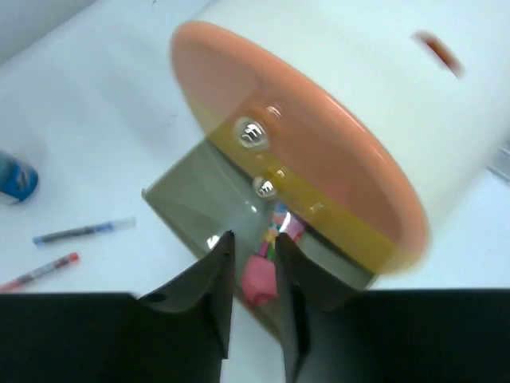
Compared with the fingertips, the white-blue pen @ (108,227) sits off to the side by 20 cm left.
Along where the gripper points, the separation between its tips and the white-blue pen @ (108,227) is 16 cm.
